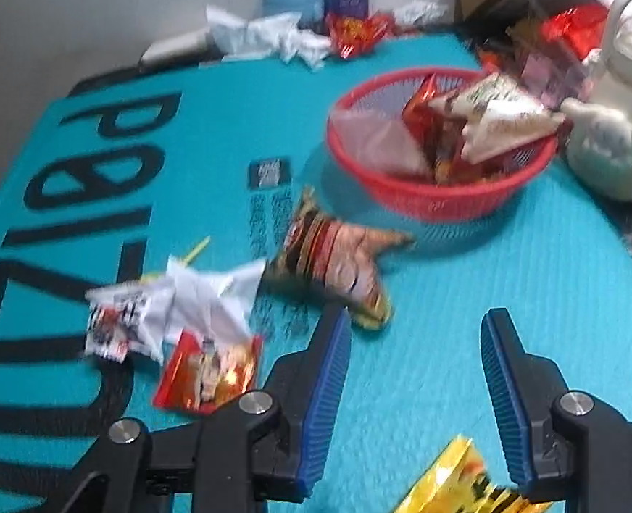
How far into the scene is the teal mat at 428,294, counting from the camera (centimetres)? Return JSON.
=> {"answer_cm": 29.3}
So how far away from us is the surface at 304,204 in this picture (centimetres)? Return JSON.
=> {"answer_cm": 29.4}
How far back from the lens is the red basket at 450,200 (centimetres)? Return JSON.
=> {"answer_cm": 27.1}
